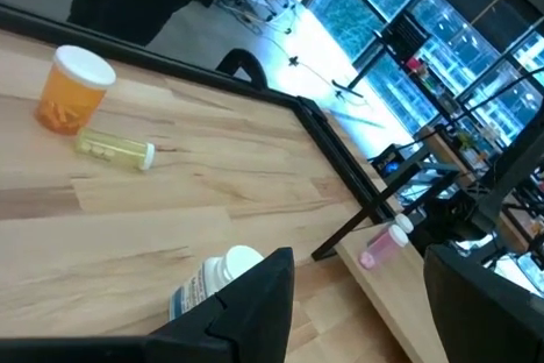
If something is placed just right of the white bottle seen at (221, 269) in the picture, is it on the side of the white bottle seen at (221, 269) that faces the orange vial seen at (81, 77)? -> No.
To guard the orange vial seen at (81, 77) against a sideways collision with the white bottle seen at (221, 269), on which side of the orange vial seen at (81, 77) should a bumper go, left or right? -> Right.
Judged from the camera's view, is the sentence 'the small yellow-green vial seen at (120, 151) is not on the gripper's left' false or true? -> False.
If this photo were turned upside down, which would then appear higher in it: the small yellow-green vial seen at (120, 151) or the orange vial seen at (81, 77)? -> The small yellow-green vial.
